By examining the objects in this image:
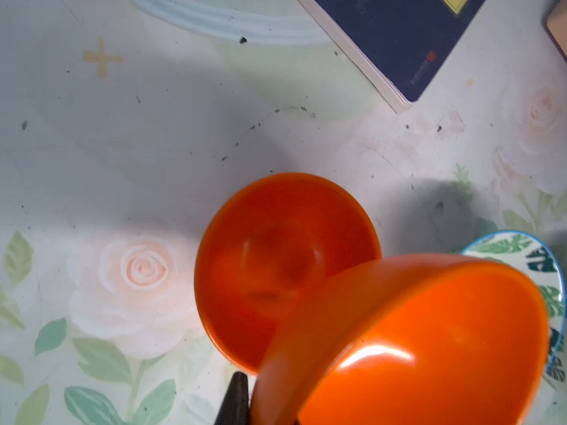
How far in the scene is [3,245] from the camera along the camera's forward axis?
0.467 ft

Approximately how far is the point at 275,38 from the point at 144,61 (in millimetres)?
92

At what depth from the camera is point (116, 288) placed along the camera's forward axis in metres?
0.163

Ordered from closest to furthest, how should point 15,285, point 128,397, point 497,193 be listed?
1. point 15,285
2. point 128,397
3. point 497,193

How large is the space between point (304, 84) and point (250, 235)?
0.114m

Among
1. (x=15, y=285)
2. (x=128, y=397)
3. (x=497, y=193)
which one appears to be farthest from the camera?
(x=497, y=193)

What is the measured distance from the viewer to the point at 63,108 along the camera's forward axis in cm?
15.0

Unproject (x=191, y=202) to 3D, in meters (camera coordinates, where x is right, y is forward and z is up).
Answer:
(-0.067, 0.176, 0.006)

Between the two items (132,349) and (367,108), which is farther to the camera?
(367,108)

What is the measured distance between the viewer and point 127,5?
0.160 meters

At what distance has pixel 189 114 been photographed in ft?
0.568

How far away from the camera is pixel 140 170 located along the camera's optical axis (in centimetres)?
16.5

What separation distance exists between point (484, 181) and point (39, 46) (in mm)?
358

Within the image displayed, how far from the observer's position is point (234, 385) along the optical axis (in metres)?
0.080

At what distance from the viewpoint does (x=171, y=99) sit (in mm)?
169

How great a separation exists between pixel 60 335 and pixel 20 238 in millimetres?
66

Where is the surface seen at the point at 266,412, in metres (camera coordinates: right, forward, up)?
(-0.005, 0.062, -0.048)

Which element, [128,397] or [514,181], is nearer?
[128,397]

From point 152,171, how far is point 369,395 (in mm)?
178

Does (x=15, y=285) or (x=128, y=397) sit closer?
(x=15, y=285)

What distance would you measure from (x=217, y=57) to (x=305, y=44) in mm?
67

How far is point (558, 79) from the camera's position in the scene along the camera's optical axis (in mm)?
272

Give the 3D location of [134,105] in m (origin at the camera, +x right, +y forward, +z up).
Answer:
(-0.100, 0.162, 0.067)
